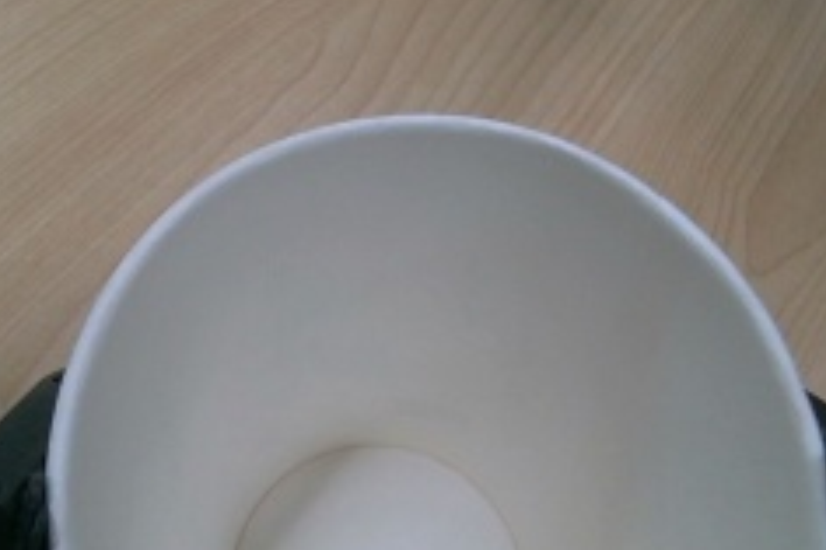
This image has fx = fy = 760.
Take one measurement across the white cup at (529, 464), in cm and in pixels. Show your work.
Real size ≈ 7.2 cm
Opposite edges: (50, 464), (820, 464)
Size in pixels = 820 − 50 = 770 px
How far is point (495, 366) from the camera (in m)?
0.106
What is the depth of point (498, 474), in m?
0.125
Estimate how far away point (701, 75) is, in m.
0.219
